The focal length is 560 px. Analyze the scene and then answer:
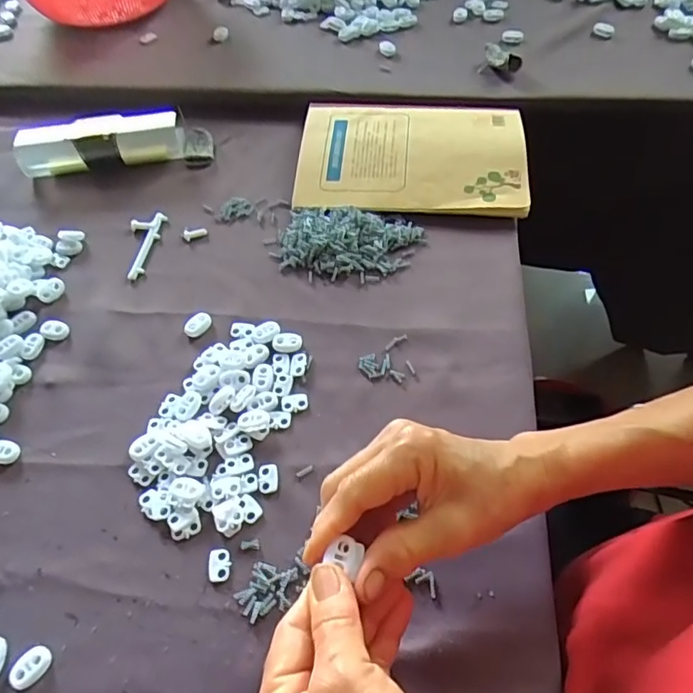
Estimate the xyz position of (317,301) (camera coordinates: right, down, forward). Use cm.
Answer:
(-2.4, -3.6, 45.3)

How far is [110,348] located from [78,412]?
5.6cm

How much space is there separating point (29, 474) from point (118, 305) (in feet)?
0.486

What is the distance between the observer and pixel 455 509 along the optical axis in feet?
0.879

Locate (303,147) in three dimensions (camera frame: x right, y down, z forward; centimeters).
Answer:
(-4.2, -19.6, 55.3)

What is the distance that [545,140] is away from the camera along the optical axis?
1.882 feet

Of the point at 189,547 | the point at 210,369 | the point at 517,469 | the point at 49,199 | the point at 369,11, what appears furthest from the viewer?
the point at 369,11

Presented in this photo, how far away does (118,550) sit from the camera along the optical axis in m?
0.356

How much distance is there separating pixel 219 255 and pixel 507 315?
24.6 centimetres

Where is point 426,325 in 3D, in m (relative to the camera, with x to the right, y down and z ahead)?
(0.062, -0.017, 0.437)

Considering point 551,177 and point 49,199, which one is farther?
point 551,177

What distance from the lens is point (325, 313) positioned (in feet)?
1.463

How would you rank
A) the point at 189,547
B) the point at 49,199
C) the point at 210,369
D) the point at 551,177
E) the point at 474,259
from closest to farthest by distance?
the point at 189,547 < the point at 210,369 < the point at 474,259 < the point at 49,199 < the point at 551,177

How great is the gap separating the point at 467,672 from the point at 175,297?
1.117ft

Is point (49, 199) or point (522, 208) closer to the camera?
point (522, 208)

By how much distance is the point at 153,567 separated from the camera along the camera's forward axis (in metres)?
0.349

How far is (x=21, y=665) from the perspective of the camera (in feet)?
1.049

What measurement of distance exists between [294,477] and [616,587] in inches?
7.97

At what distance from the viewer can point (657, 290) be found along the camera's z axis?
747mm

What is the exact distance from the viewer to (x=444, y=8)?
68.2cm

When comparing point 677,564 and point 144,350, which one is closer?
point 677,564

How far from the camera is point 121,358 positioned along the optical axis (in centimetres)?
43.7

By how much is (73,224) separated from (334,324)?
0.270 m
